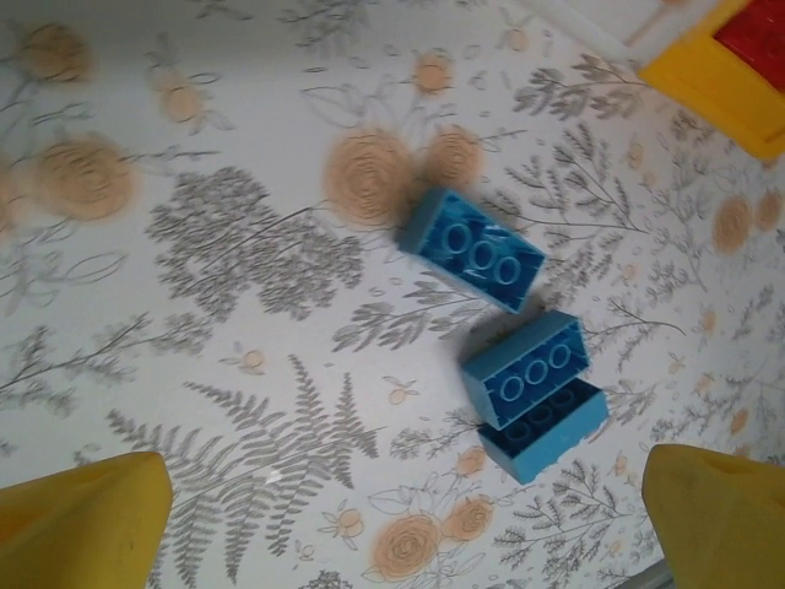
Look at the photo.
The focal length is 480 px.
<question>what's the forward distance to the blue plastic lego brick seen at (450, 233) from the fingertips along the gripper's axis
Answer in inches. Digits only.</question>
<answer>5.2</answer>
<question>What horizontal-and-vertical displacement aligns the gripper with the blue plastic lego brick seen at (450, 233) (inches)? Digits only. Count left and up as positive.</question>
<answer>-0.8, 0.2</answer>
